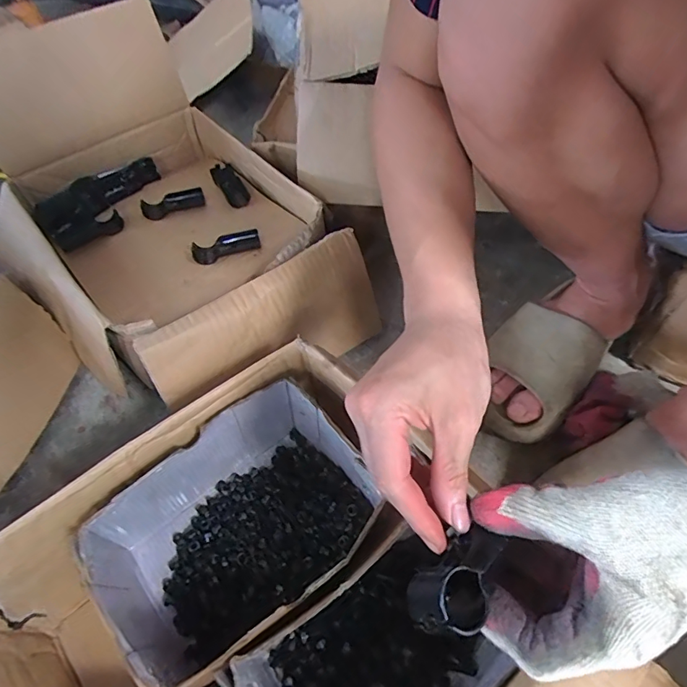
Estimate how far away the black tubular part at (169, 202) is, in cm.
63.6
